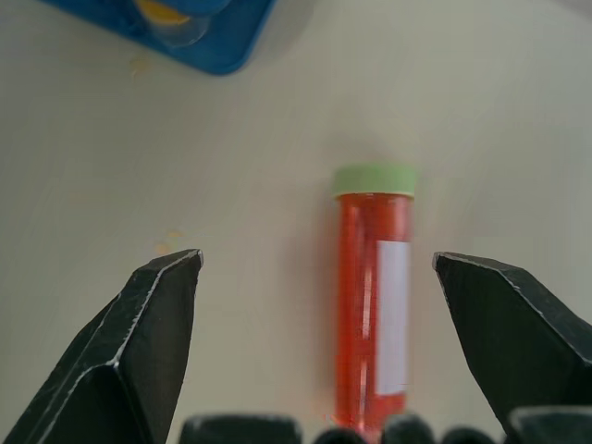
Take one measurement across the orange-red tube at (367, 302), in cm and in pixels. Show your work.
True size ≈ 3.0 cm
Endpoints: (338, 302), (408, 302)
Size in pixels = 408 - 338 = 70 px
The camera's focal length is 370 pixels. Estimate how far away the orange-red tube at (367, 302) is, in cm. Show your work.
Depth = focal length × true size / size in pixels = 370 × 3.0 / 70 = 15.9 cm
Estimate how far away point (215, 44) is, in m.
0.169
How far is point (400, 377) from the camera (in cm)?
15.1
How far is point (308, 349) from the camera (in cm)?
16.7
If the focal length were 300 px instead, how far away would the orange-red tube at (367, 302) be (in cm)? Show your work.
Depth = focal length × true size / size in pixels = 300 × 3.0 / 70 = 12.9 cm
